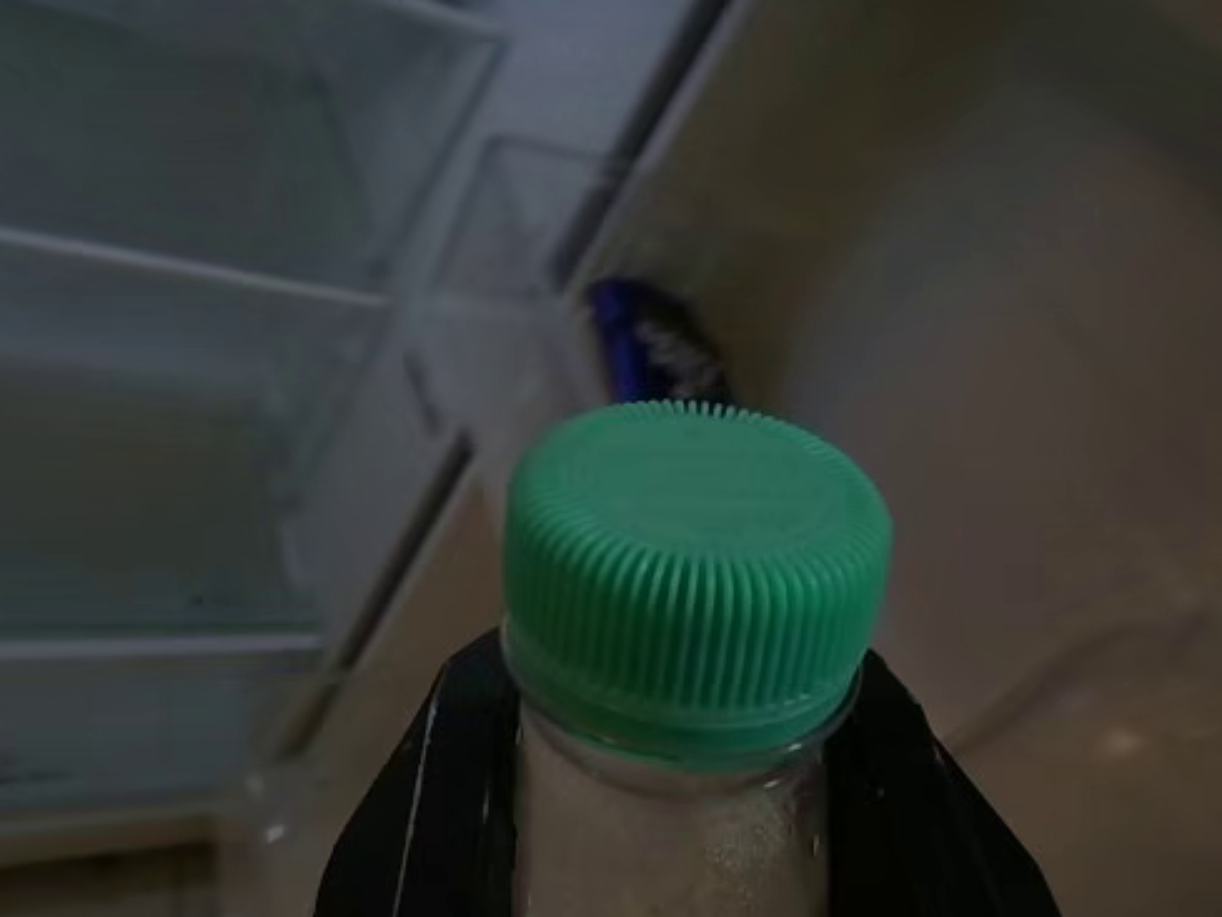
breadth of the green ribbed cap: 27 mm
